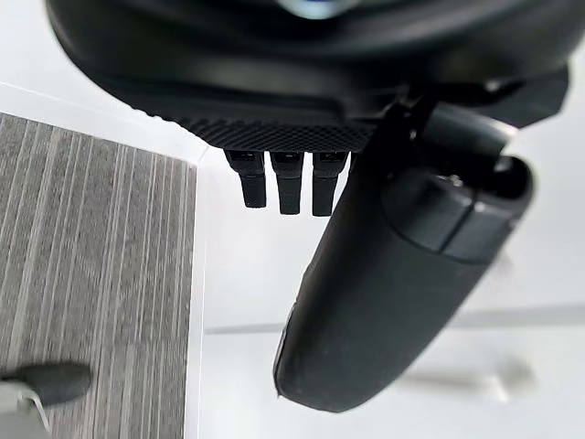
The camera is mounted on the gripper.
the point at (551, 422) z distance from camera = 0.132m
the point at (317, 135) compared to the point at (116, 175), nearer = The point at (317, 135)
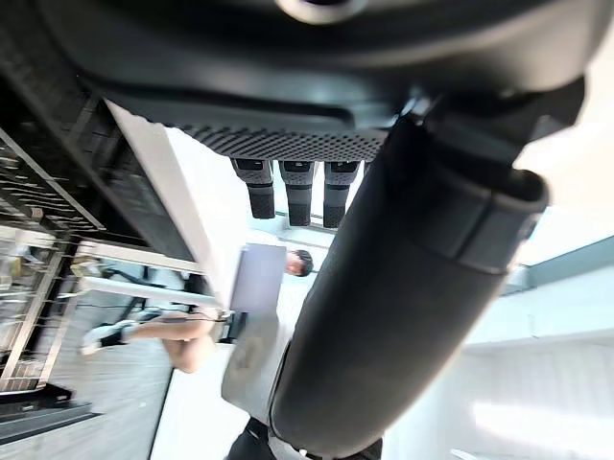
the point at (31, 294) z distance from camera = 0.514m
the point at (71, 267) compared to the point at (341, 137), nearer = The point at (341, 137)
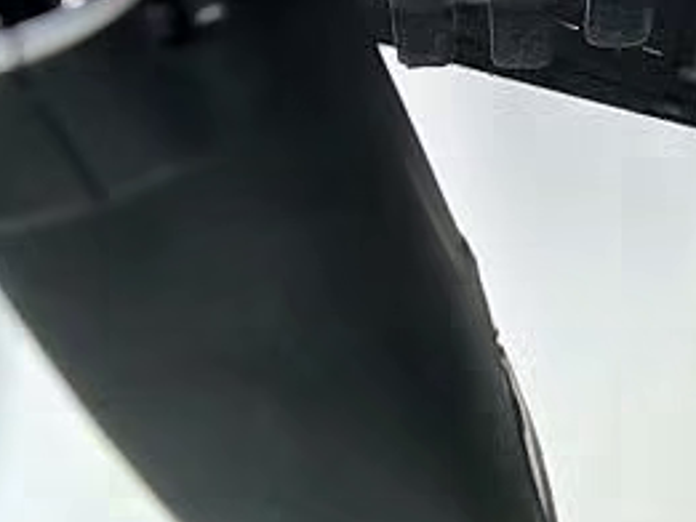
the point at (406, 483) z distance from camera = 0.072m
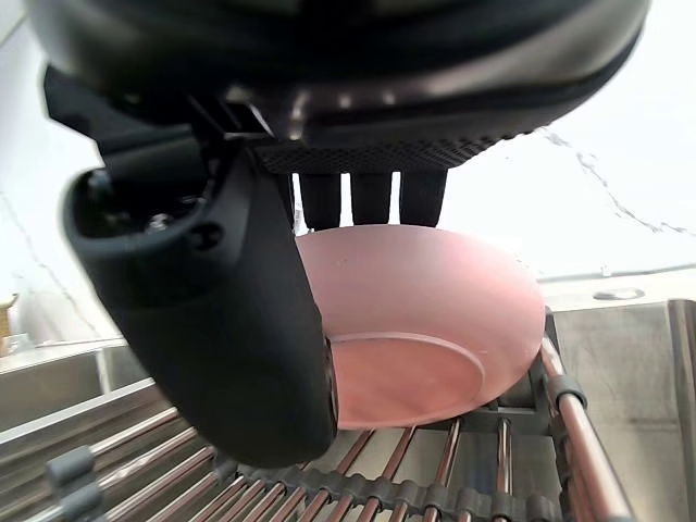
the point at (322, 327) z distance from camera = 0.087m
